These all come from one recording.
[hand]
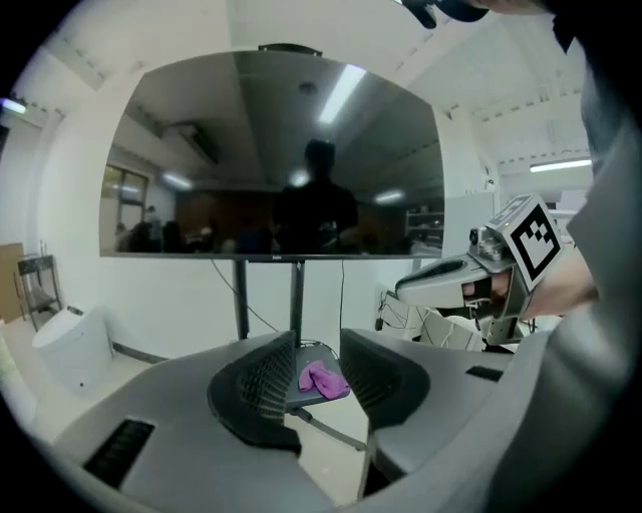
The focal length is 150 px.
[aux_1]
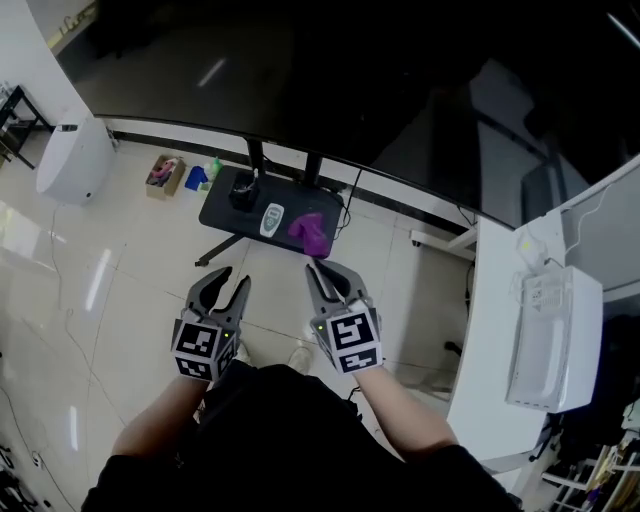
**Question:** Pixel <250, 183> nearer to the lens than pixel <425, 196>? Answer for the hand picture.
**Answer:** Yes

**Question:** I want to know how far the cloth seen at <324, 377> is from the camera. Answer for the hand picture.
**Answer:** 0.396 meters

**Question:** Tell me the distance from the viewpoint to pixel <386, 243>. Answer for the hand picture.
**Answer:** 0.442 meters

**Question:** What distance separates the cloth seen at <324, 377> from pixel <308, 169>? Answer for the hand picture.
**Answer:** 0.604 meters

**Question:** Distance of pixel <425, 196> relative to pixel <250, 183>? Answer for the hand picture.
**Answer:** 0.572 meters

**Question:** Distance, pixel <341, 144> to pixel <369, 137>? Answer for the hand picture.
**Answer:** 0.107 meters

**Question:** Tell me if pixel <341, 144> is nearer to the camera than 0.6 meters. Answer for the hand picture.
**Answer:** Yes

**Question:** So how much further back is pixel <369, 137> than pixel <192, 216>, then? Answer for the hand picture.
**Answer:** 0.086 meters

